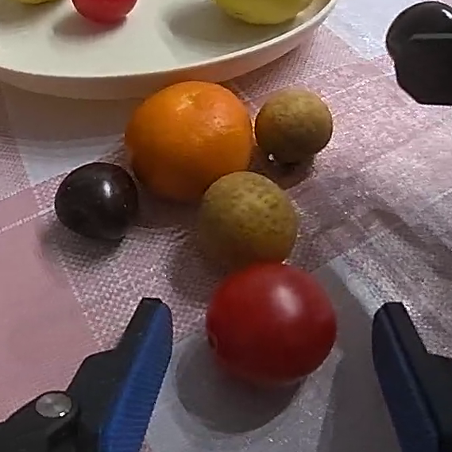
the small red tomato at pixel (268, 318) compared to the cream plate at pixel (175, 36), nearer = the small red tomato
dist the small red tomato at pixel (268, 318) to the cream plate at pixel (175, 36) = 15.1 centimeters
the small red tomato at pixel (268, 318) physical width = 3.1 centimeters
